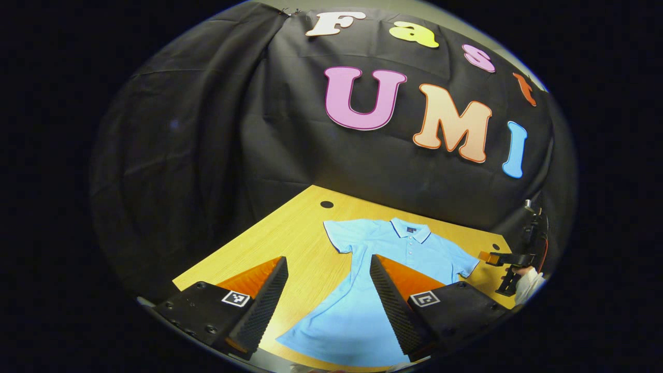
the spot at pixel (325,280) camera range: 32.4 centimeters
foreground pick, the spot at pixel (437,277) vs the spot at pixel (369,149): the spot at pixel (437,277)
the spot at pixel (255,152) distance from lens: 72.7 centimeters
depth of the spot at pixel (445,292): 6.2 centimeters
depth at the spot at pixel (263,76): 56.5 centimeters
estimated 3D distance, the spot at pixel (437,277) to the spot at pixel (255,152): 91.9 centimeters
range the spot at pixel (263,76) to the spot at pixel (325,280): 94.2 centimeters
estimated 3D distance, the spot at pixel (369,149) to the spot at pixel (445,292): 61.7 centimeters
